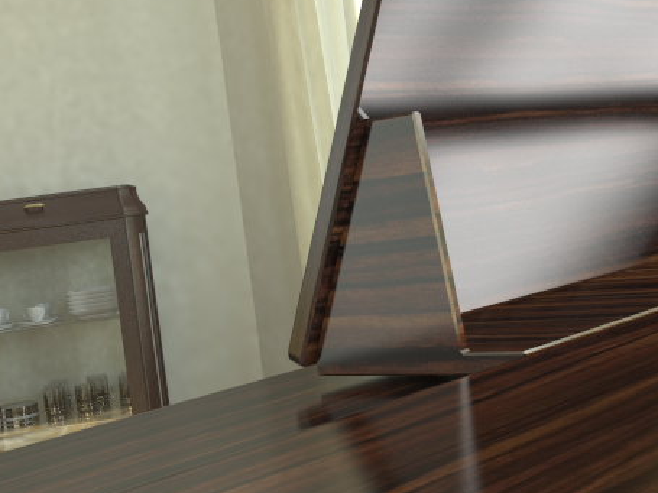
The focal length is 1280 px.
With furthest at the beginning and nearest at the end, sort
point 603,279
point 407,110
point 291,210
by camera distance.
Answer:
point 291,210 → point 603,279 → point 407,110

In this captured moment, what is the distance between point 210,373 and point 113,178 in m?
0.80

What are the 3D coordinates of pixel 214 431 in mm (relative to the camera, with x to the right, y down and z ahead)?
(-59, 96, 671)

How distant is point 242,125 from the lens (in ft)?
15.3

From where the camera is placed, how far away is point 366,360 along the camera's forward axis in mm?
756

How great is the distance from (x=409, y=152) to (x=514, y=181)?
19 cm

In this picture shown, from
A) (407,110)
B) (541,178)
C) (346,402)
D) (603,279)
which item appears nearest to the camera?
(346,402)

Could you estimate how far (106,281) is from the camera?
4131 millimetres

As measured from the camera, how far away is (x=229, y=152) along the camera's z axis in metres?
4.70

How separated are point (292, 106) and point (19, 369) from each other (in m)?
1.23

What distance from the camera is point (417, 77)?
760 millimetres

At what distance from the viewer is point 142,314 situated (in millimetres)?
4154

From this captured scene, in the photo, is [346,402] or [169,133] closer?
[346,402]

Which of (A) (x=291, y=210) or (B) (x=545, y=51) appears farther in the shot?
(A) (x=291, y=210)

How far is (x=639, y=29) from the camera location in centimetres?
95

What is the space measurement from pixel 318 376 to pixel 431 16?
239 mm

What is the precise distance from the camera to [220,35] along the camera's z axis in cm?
467

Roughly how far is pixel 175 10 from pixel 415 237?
13.4ft

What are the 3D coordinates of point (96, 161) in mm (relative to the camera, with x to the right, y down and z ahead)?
(-852, -312, 4658)

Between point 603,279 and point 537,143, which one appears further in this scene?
point 603,279

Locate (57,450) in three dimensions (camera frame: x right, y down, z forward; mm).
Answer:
(-142, 106, 674)

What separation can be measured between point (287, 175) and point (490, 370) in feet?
13.1

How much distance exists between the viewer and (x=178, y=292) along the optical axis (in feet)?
15.4
